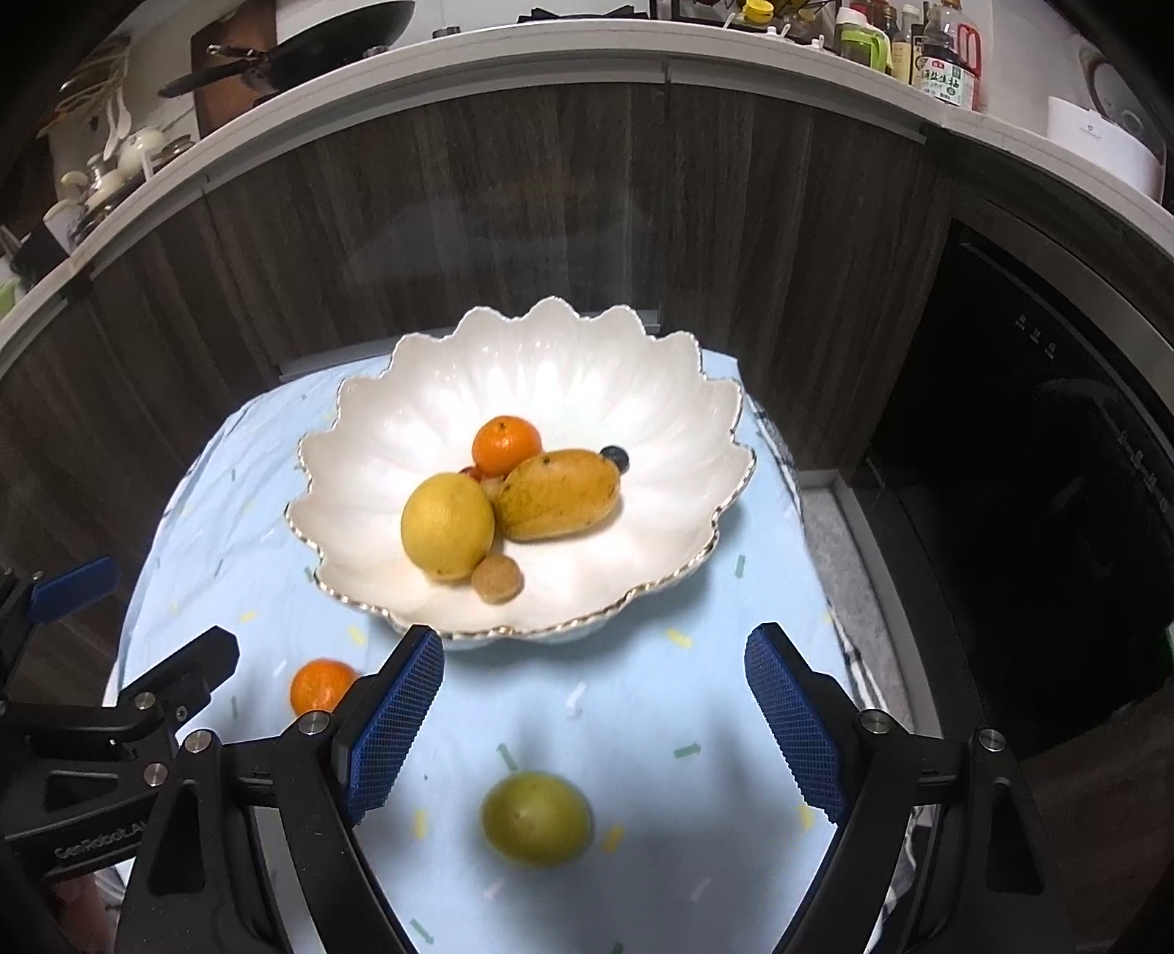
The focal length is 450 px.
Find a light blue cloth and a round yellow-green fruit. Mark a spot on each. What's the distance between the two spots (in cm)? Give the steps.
Light blue cloth: at (711, 866), depth ≈ 15.4 cm
Round yellow-green fruit: at (446, 521), depth ≈ 22.7 cm
Gap in the image plane ≈ 20.5 cm
Depth gap = 22.7 - 15.4 = 7.3 cm
Total distance = √(gap in the image plane² + depth gap²) = √(20.5² + 7.3²) = 21.8 cm
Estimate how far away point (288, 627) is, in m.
0.242
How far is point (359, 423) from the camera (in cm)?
29.6
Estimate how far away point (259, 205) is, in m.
0.354
